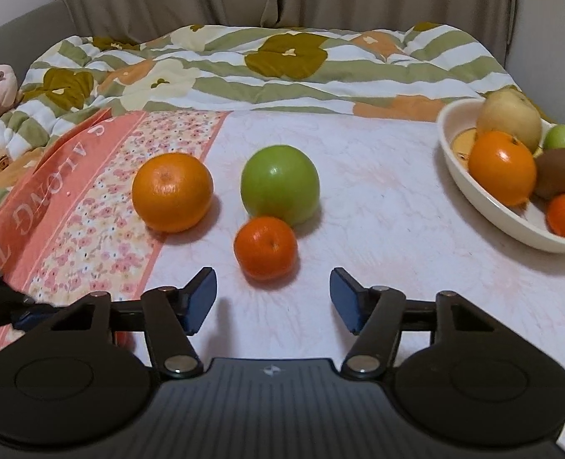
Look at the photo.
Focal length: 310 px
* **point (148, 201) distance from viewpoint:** 7.4 in.
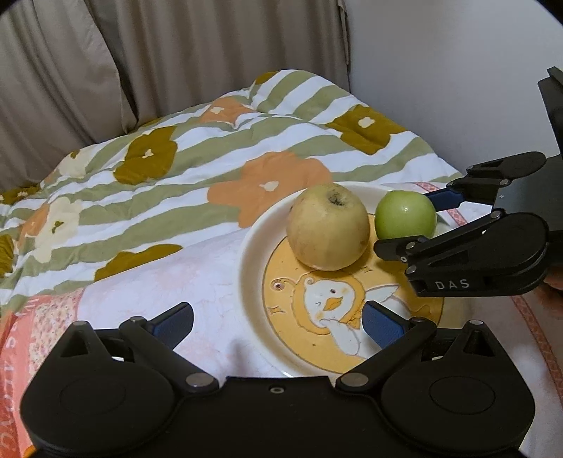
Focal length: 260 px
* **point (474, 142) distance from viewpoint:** 23.6 in.
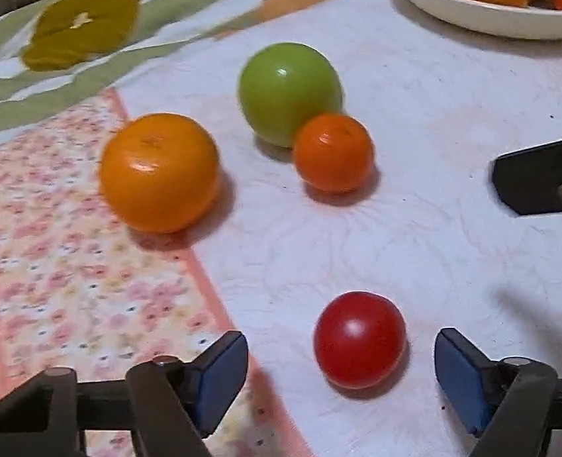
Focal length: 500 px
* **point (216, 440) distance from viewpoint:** 6.4 in.
